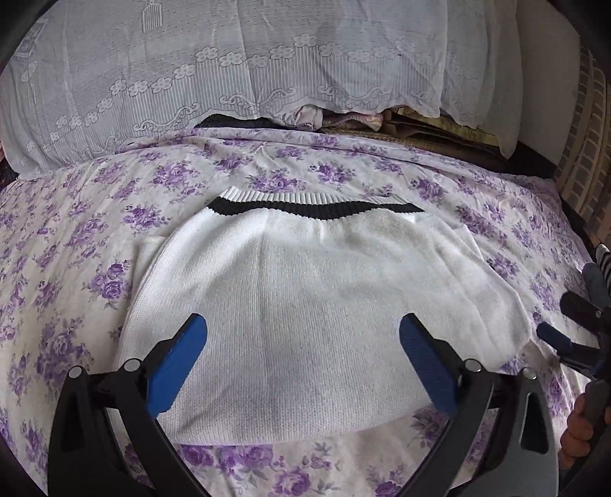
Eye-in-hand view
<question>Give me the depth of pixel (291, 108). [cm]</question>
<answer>About 46.1 cm.</answer>
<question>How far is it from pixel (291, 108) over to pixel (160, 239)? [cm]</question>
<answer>About 42.1 cm.</answer>
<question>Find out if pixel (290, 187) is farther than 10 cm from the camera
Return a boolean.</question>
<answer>True</answer>
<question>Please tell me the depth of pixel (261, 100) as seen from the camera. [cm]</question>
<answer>About 44.9 cm.</answer>
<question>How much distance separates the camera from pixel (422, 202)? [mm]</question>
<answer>About 319 mm.</answer>
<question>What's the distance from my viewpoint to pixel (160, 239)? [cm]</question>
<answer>About 20.3 cm.</answer>
